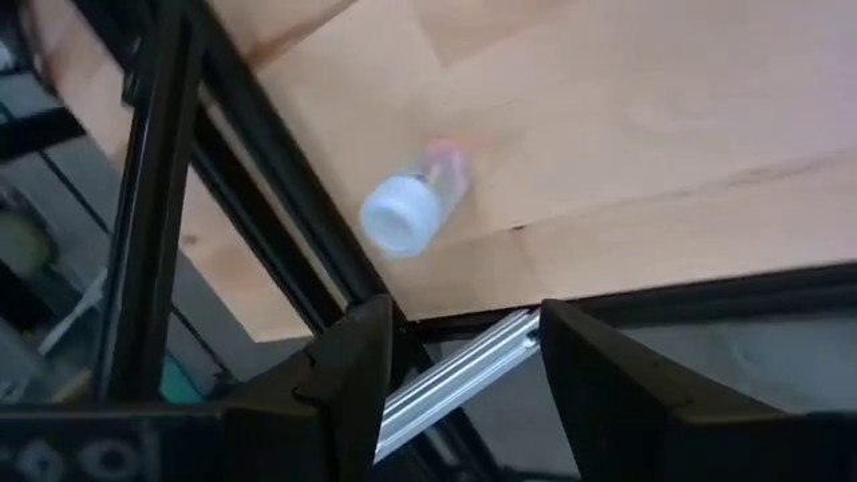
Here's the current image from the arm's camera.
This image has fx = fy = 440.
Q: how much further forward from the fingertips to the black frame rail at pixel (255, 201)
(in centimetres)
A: 18.9
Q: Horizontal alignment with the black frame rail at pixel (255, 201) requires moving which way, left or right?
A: left
